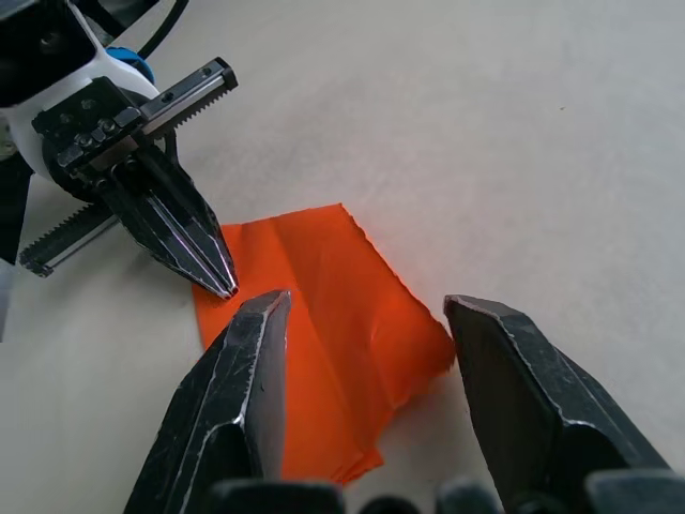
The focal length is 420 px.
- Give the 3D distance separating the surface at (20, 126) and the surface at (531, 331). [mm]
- I'd say 190 mm.
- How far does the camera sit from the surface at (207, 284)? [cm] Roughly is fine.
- Close to 16 cm.
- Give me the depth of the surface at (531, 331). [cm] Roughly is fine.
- I'd estimate 7 cm.
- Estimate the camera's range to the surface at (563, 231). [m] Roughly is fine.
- About 0.11 m from the camera.
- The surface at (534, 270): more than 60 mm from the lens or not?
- Yes
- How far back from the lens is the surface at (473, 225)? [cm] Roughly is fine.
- 13 cm.
